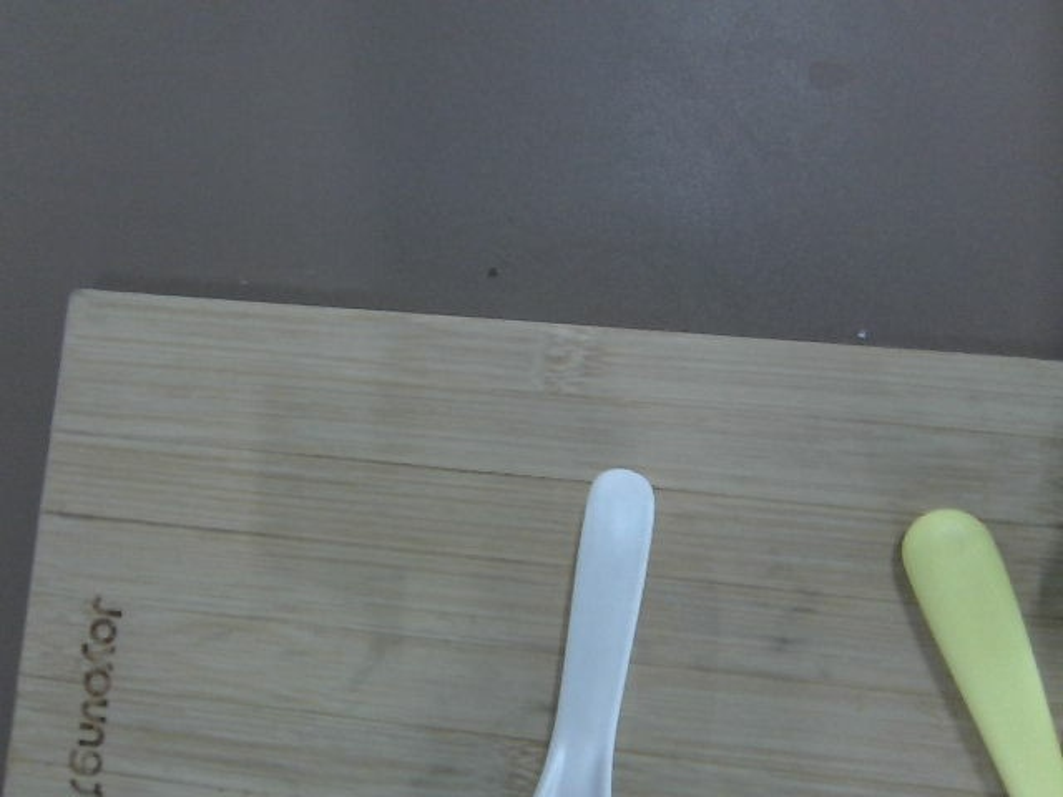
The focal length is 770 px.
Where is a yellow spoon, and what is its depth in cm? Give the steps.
Position in the image: (980, 631)
Edges: (948, 671), (1031, 640)
Apparent span = sqrt((1031 - 948)^2 + (671 - 640)^2) = 89 px
Real span: about 2.1 cm
Depth = focal length * real span / apparent span = 770 * 2.1 / 89 = 18.2 cm
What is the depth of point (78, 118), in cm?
23.9
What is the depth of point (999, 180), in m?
0.216
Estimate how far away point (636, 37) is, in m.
0.228
